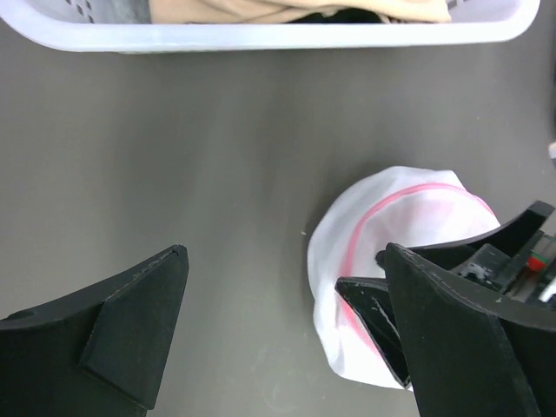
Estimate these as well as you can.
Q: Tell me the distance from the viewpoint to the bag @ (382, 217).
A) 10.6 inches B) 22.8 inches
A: A)
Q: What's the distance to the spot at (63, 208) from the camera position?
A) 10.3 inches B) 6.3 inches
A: A)
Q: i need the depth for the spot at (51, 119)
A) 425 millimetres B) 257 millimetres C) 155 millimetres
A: B)
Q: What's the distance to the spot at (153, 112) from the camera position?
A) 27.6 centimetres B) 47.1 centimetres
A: A)
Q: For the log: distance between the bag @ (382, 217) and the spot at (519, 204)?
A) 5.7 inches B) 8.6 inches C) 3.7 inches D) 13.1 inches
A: B)
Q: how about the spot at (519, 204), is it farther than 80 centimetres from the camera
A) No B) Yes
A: A)
